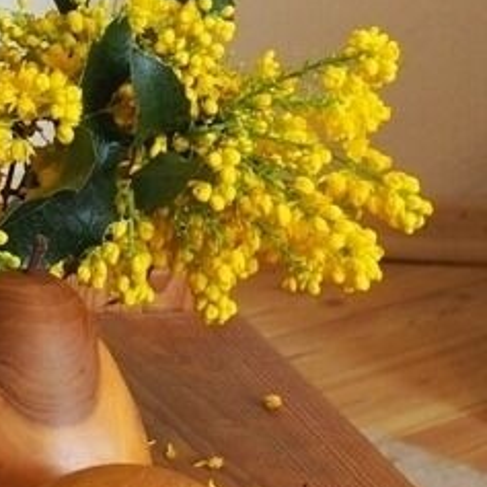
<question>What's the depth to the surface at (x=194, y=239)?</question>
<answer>98.5 centimeters</answer>
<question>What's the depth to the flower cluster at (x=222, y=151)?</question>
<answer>96.3 centimeters</answer>
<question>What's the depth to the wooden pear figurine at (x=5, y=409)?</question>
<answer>88.5 centimeters</answer>
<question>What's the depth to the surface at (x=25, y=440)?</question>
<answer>88.0 centimeters</answer>
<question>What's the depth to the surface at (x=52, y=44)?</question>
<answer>100.9 centimeters</answer>
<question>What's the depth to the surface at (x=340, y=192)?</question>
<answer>95.2 centimeters</answer>
